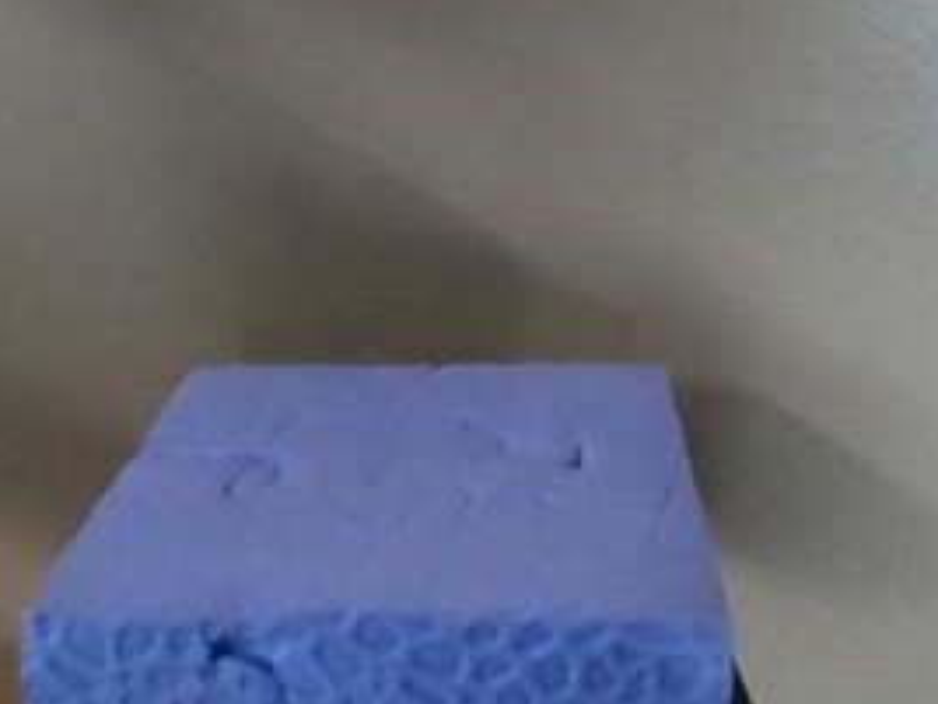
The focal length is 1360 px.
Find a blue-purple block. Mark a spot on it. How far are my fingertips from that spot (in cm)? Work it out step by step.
Where the fingertips would meet: at (416, 649), depth ~ 16.4 cm
Blue-purple block: at (376, 656), depth ~ 10.8 cm
Ahead = object depth - fingertip depth = 10.8 - 16.4 = -5.6 cm
Right of the fingertips ~ 0.0 cm
Down from the fingertips ~ -2.0 cm
Straight-line distance = sqrt(ahead**2 + right**2 + down**2) = sqrt((-5.6)**2 + 0.0**2 + (-2.0)**2) = 5.9 cm
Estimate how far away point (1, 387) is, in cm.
19.9
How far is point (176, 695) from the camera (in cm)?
10.9
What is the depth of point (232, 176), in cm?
18.9
